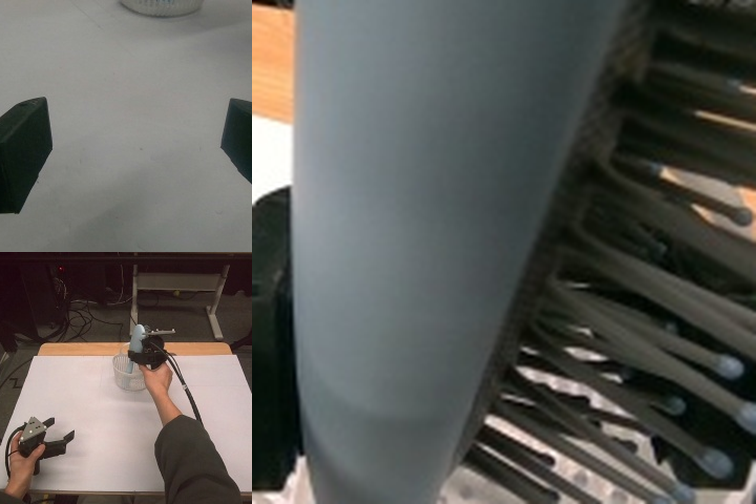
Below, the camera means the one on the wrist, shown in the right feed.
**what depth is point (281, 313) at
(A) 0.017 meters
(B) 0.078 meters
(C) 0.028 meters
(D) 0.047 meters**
B

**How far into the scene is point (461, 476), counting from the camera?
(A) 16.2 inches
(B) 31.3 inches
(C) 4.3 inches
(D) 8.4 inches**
D

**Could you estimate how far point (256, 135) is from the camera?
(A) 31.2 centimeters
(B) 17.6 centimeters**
A

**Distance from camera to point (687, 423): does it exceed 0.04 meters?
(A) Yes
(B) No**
A

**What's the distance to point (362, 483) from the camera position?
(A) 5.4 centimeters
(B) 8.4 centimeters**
B

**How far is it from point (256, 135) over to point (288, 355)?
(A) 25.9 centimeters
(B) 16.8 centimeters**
A

